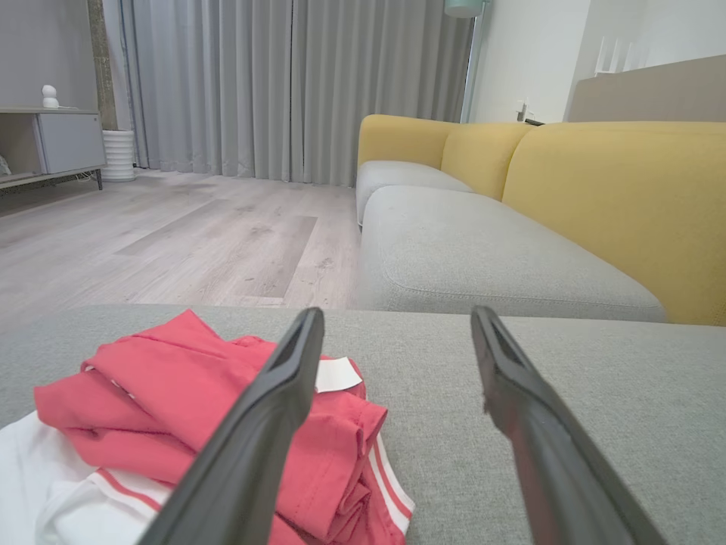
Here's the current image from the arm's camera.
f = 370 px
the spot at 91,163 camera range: 239.7 cm
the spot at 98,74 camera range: 265.9 cm
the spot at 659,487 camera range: 20.5 cm
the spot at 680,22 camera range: 135.8 cm
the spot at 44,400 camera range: 22.1 cm
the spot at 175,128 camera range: 342.0 cm
